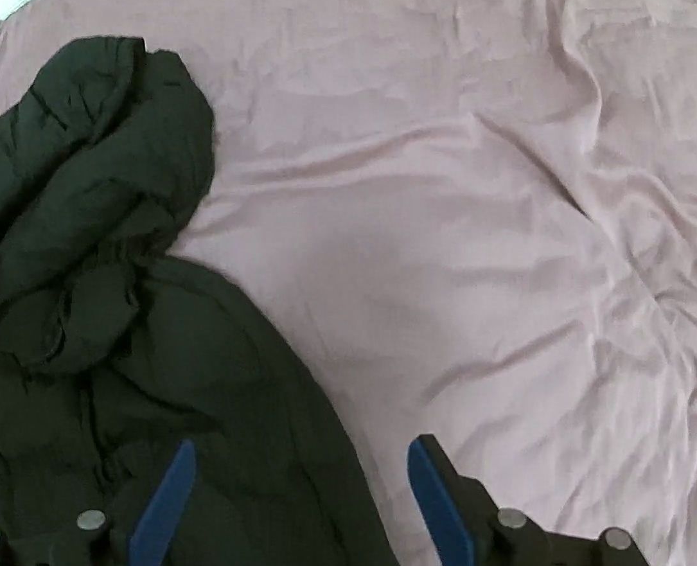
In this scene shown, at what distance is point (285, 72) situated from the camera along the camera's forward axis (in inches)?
13.85

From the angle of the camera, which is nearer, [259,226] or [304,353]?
[304,353]

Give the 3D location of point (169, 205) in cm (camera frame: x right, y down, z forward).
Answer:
(-13.4, -6.3, 27.8)

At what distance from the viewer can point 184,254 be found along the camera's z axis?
0.951 ft

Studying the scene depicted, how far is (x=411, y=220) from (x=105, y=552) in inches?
10.08

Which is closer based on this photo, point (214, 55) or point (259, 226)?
point (259, 226)

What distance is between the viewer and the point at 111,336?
0.212 meters

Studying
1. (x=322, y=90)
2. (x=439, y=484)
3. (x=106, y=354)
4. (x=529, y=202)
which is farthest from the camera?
(x=322, y=90)

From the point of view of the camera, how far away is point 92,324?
215mm

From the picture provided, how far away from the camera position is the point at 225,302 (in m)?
0.242

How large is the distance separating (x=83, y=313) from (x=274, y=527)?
18.1 cm

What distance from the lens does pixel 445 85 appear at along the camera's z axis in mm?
325

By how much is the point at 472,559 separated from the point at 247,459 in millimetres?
154

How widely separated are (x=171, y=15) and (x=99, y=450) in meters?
0.559

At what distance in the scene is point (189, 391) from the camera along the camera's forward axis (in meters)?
0.214

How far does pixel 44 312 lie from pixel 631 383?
44.2cm

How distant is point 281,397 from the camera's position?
20.5 centimetres

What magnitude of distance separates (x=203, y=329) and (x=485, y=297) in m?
0.178

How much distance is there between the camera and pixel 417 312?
24.7 cm

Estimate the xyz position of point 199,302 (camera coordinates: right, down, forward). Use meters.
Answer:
(-0.093, 0.011, 0.237)

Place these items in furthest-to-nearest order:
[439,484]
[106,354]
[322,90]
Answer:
[322,90]
[106,354]
[439,484]

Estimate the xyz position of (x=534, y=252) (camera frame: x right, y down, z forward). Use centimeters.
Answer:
(13.1, -2.5, 25.7)
